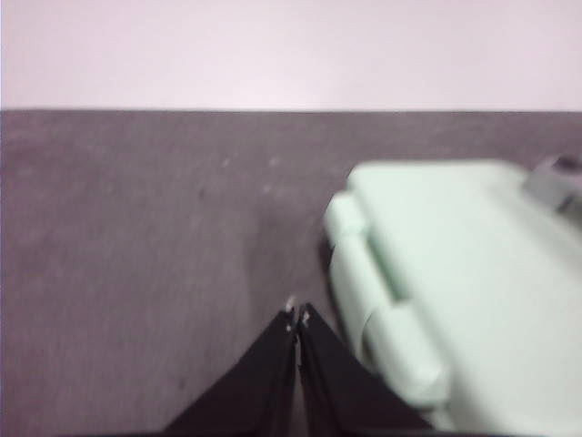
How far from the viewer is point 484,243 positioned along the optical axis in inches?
10.86

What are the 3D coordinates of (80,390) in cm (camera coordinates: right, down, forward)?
(-14.0, 11.1, 26.8)

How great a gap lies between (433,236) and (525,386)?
0.114 meters

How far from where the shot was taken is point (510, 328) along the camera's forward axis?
215mm

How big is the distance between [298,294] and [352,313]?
8.9 centimetres

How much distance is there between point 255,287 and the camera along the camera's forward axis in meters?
0.355

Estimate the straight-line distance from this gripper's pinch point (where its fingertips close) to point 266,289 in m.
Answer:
0.234

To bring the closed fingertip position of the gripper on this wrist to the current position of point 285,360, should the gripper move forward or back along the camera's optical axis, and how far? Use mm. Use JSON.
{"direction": "back", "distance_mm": 35}

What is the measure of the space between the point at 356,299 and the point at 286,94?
52.7cm

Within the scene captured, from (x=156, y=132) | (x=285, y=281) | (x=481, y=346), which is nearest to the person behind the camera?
(x=481, y=346)

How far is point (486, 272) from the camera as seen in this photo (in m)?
0.251

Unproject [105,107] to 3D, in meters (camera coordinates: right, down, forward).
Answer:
(-0.313, -0.181, 0.678)

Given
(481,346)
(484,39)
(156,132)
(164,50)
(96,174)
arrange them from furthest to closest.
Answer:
(484,39) > (164,50) > (156,132) > (96,174) > (481,346)

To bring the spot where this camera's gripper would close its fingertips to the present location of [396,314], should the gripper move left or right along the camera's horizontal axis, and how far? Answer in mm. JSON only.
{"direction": "right", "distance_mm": 54}

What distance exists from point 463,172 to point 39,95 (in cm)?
64.2

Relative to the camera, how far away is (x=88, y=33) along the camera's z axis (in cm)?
61.7

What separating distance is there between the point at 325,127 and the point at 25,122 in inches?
17.50

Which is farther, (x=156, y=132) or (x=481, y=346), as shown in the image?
(x=156, y=132)

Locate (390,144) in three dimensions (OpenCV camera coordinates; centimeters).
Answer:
(13.9, -11.2, 62.0)

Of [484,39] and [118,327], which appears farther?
[484,39]

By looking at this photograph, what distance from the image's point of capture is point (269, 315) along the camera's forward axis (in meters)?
0.330

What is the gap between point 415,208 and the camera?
0.311m

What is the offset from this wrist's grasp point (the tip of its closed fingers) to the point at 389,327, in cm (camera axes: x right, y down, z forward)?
(4.9, 2.9, 10.2)

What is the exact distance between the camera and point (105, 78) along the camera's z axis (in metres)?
0.656

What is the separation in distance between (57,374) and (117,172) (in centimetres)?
28.1

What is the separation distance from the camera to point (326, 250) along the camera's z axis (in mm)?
402
